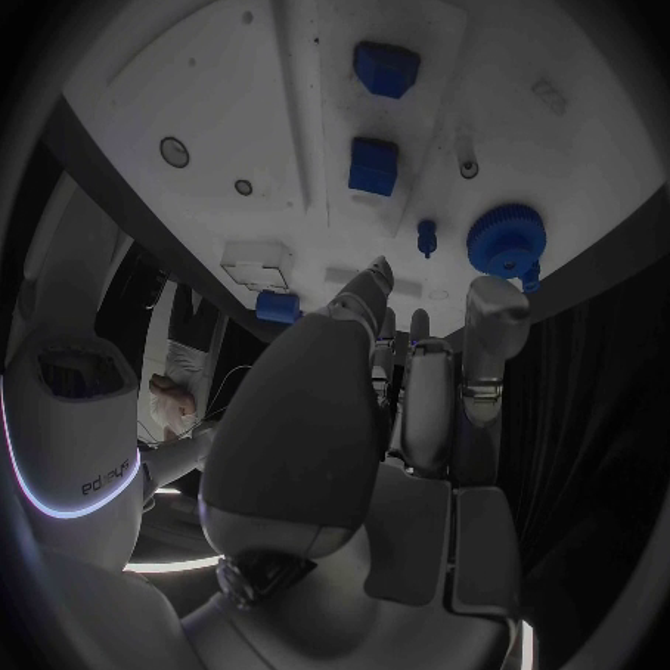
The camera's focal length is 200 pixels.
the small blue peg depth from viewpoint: 4.9 inches
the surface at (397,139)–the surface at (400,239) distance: 3.1 inches
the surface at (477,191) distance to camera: 3.6 inches
